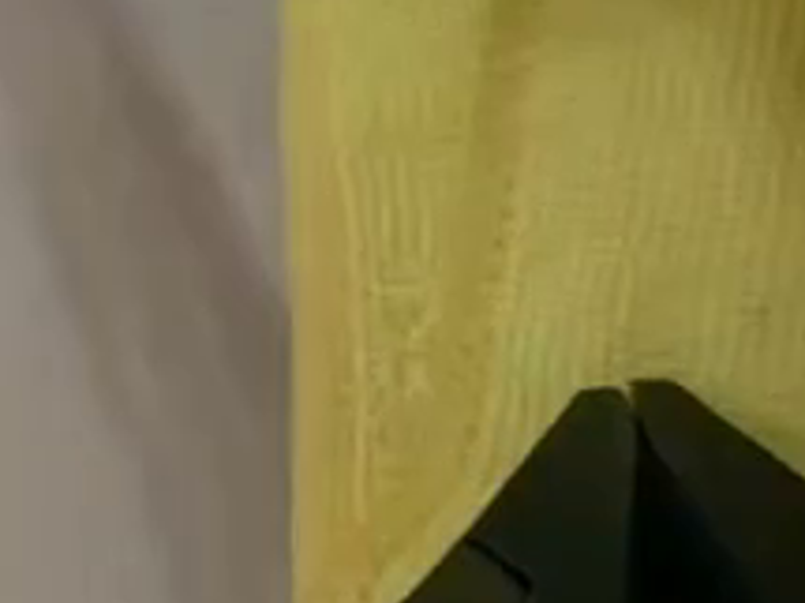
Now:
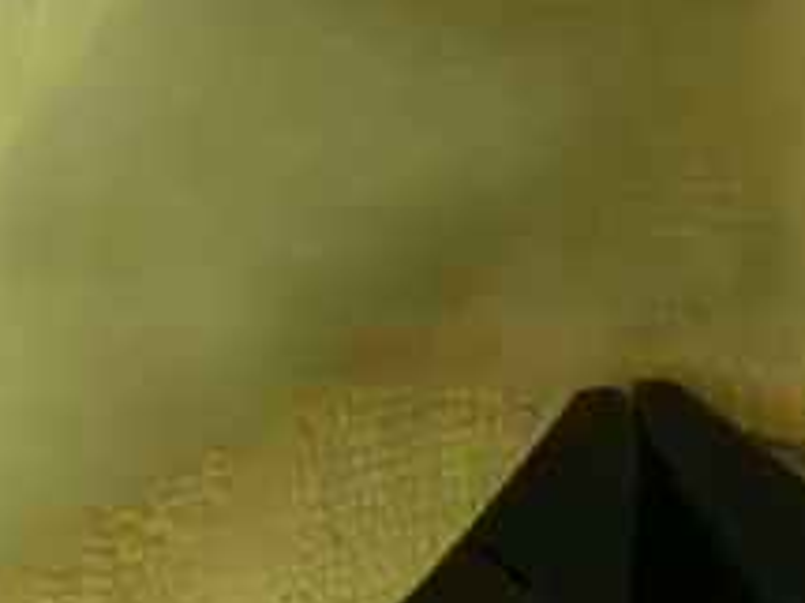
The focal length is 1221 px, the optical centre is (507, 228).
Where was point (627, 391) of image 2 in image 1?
on the gripper
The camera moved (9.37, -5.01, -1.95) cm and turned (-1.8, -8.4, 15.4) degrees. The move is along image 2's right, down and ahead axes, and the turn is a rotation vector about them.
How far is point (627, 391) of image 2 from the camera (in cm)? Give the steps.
In image 1: it moves with the camera, so can't triangulate
Estimated depth: about 10.6 cm
